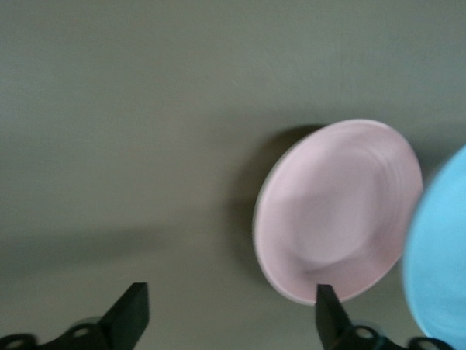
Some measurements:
**Question:** How far are the gripper fingertips from the light blue plate at (450, 306)? Measure in metres.
**Answer:** roughly 0.327 m

**Question:** how far is the pink plate at (336, 202) in front of gripper along the direction its pointing
Measure in metres.
**Answer:** 0.170 m.

**Question:** Find the left/right offset of the pink plate at (336, 202) relative to the tips of the gripper. Measure in metres.
**Answer:** Close to 0.105 m to the right.

